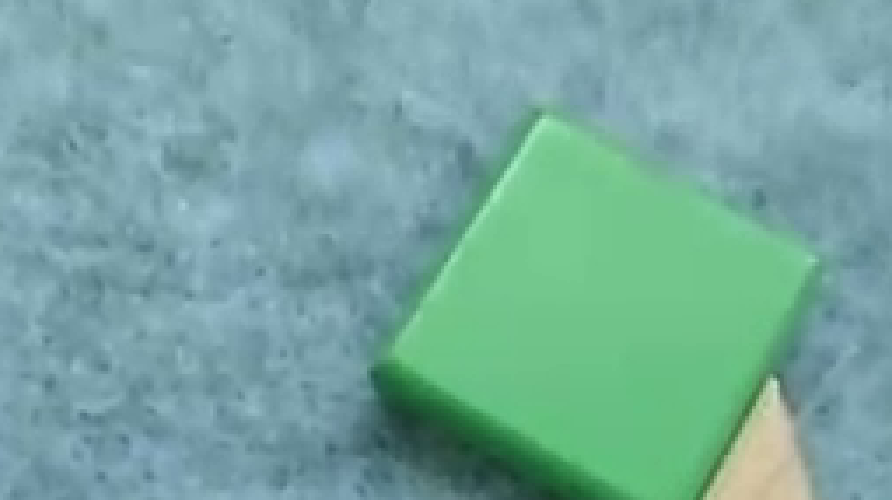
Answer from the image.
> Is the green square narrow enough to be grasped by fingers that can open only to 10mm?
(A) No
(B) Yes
A
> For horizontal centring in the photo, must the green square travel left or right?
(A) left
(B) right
A
